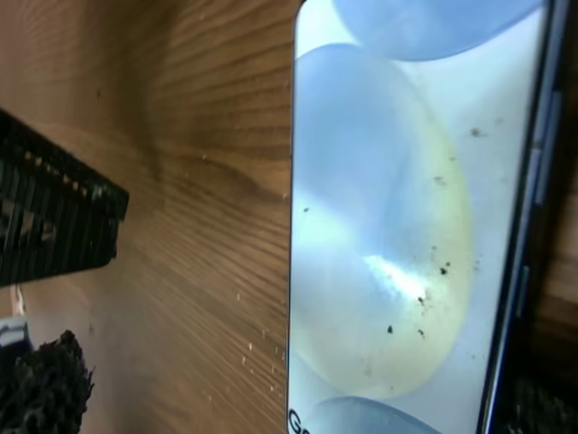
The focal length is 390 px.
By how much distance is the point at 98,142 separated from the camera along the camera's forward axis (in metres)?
0.274

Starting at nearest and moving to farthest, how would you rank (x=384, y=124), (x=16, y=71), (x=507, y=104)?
(x=507, y=104) → (x=384, y=124) → (x=16, y=71)

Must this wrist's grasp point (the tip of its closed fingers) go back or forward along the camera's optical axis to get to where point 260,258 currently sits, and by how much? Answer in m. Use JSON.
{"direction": "forward", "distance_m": 0.062}

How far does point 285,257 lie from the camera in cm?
14.5

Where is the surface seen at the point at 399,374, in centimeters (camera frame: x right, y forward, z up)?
(3.0, 10.7, -4.3)

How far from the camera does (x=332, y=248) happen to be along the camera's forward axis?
0.118m

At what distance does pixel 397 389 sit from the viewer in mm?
107

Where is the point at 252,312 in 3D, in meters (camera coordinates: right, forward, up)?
(-0.016, 0.167, -0.041)

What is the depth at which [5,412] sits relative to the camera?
0.217ft

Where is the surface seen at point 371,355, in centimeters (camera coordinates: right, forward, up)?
(2.4, 11.3, -4.0)

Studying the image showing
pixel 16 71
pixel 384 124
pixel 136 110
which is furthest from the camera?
pixel 16 71

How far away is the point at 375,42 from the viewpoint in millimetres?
96

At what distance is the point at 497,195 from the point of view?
0.081 m

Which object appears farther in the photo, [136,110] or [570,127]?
[136,110]

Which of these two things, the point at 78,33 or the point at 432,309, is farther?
the point at 78,33

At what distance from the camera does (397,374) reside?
0.107 metres

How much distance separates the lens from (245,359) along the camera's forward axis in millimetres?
177

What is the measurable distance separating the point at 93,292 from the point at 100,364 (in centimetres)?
7.5

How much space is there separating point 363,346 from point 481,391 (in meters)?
0.034

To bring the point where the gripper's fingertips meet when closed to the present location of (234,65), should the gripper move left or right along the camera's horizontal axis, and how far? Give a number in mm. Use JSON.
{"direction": "left", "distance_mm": 21}

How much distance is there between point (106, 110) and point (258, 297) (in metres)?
0.173

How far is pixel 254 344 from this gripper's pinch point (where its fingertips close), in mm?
78

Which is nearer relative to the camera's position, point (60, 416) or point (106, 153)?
point (60, 416)

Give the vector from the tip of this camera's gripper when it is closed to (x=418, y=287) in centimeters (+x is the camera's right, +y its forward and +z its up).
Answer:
(3.3, 0.3, 1.7)

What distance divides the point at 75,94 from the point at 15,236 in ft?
0.771

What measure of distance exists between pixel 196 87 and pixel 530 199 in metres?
0.139

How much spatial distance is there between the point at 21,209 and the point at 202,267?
9.9 centimetres
